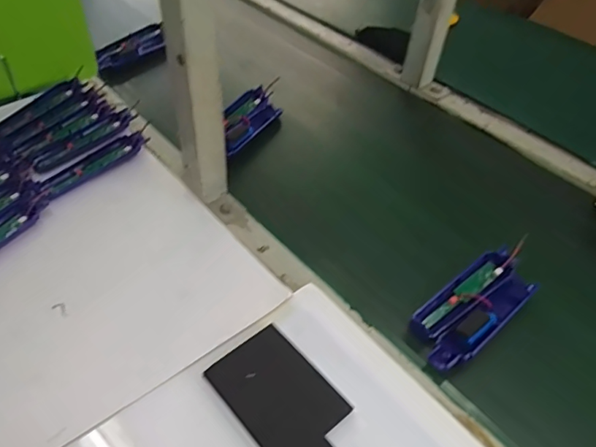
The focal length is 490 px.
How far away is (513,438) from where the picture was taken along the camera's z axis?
0.952 meters

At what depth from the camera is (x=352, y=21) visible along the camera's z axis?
49.77 inches

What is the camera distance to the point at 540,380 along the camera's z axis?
37.07 inches

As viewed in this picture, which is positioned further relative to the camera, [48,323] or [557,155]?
[557,155]

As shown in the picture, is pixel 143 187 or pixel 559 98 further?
pixel 559 98

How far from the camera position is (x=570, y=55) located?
0.987 metres

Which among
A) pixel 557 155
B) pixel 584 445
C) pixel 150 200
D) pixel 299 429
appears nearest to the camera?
pixel 299 429

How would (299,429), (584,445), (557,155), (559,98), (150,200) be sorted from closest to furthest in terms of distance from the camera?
(299,429), (150,200), (557,155), (584,445), (559,98)

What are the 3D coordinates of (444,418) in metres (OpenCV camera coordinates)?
(0.142, 0.190, 0.479)

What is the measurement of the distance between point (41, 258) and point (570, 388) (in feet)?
2.971

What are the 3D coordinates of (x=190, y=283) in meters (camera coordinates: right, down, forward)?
(-0.122, 0.067, 0.544)

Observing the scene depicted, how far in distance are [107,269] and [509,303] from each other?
45.8 cm

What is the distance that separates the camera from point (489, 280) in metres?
0.594

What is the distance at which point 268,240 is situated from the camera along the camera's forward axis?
0.626 metres

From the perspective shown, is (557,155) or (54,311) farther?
(557,155)

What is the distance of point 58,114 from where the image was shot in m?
0.735

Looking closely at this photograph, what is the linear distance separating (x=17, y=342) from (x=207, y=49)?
36.4 cm

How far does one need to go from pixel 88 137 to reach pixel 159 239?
24.1 centimetres

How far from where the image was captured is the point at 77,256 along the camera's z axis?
55.4 centimetres

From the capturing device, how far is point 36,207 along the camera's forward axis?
587 mm

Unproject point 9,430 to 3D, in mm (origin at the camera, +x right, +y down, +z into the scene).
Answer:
(-261, 187, 419)

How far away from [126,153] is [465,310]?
0.492 meters

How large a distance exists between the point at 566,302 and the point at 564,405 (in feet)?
0.609
